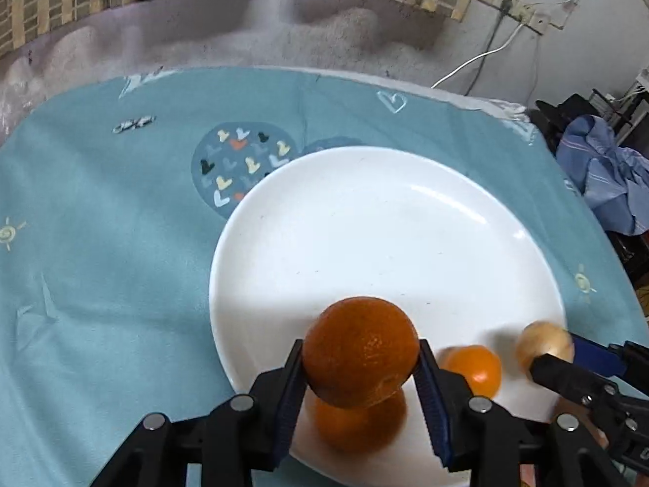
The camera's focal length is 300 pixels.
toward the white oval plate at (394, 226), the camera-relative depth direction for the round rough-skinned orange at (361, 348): farther
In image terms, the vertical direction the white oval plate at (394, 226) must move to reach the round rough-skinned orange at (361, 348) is down.
